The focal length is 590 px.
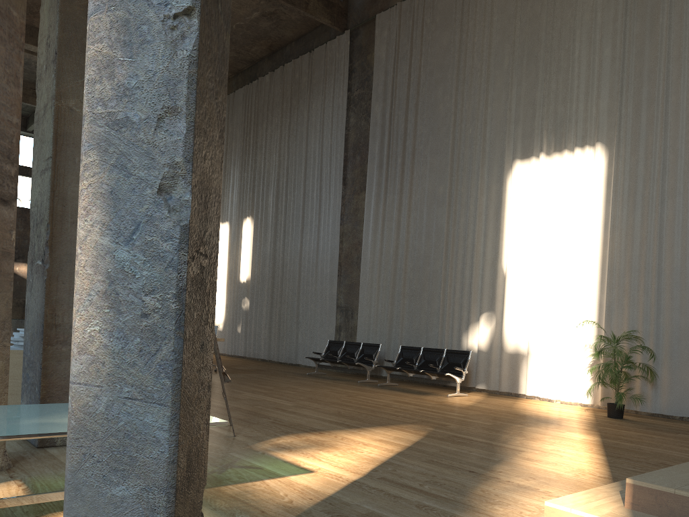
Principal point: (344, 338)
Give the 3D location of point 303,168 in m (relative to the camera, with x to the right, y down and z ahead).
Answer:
(-1.14, -4.69, 16.33)

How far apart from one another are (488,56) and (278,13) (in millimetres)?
6821

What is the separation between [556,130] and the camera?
34.4 ft

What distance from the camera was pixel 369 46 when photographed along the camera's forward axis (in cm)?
1463

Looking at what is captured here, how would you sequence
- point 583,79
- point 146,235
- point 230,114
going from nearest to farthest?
point 146,235, point 583,79, point 230,114

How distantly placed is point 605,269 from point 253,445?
23.2 ft

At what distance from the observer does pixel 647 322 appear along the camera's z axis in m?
9.18

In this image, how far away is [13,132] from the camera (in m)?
3.98

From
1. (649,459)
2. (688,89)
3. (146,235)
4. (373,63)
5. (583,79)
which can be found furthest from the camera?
(373,63)

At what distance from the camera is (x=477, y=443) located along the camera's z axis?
6023 mm

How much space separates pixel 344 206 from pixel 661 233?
7979 mm

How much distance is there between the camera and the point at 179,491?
1.70m

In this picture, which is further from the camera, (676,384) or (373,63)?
(373,63)

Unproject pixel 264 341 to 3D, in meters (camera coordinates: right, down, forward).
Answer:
(-2.36, 0.09, 17.47)

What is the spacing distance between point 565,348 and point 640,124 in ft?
12.3

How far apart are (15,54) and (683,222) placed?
8770mm

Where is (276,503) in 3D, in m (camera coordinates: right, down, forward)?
(-0.41, 1.01, 3.63)

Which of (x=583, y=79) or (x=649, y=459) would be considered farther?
(x=583, y=79)

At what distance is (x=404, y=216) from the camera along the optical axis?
13.3 m

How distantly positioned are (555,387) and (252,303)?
1028 centimetres

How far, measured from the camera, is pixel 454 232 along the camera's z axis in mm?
12163

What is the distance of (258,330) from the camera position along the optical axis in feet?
58.0
